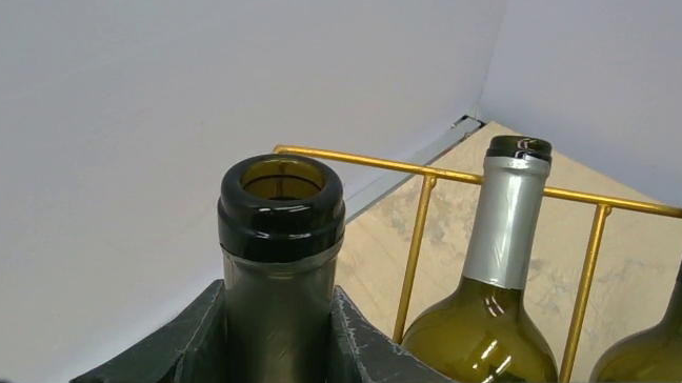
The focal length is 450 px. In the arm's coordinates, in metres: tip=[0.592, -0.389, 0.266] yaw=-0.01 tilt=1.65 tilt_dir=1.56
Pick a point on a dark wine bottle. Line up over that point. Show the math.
Dark wine bottle: pixel (281, 206)
Going straight down, the gripper lands at: (278, 294)
Gap right in the picture ≈ 0.005 m
Gap up in the picture ≈ -0.019 m, after correcting for the viewing angle (in raw pixels, the point is above the landing spot)
Picture right, in the arm's axes = (cos(yaw), sin(yaw)) = (cos(-0.01), sin(-0.01)) = (1.000, -0.010)
Picture up, in the arm's axes = (-sin(yaw), cos(yaw)) = (0.010, 1.000)
Move = gap right × picture right + gap up × picture up = 0.005 × (1.000, -0.010) + (-0.019) × (0.010, 1.000) = (0.005, -0.019) m
Target = tip + move = (0.592, -0.389) + (0.005, -0.019) = (0.597, -0.408) m
Distance to move = √(0.005² + (-0.019)²) = 0.01965 m
Lined up before moving (within 0.02 m)? 0.01965 < 0.02, so yes
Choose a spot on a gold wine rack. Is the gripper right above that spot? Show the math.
Gold wine rack: pixel (603, 201)
Going straight down, the gripper lands at: (278, 294)
Gap right in the picture ≈ 0.153 m
Gap up in the picture ≈ 0.073 m
Picture right, in the arm's axes = (cos(yaw), sin(yaw)) = (cos(-0.01), sin(-0.01)) = (1.000, -0.010)
Picture up, in the arm's axes = (-sin(yaw), cos(yaw)) = (0.010, 1.000)
Move = gap right × picture right + gap up × picture up = 0.153 × (1.000, -0.010) + 0.073 × (0.010, 1.000) = (0.154, 0.071) m
Target = tip + move = (0.592, -0.389) + (0.154, 0.071) = (0.746, -0.318) m
Distance to move = √(0.154² + 0.071²) = 0.170 m
Lined up (within 0.02 m)? 0.170 ≥ 0.02, so no
